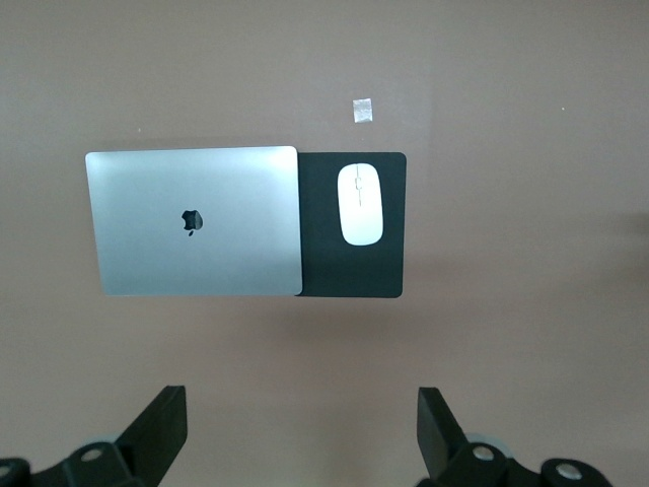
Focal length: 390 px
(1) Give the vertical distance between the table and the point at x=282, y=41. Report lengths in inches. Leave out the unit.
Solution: 0.0
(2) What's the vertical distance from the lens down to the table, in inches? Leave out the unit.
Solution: 21.9
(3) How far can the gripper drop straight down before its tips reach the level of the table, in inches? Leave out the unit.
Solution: 16.0
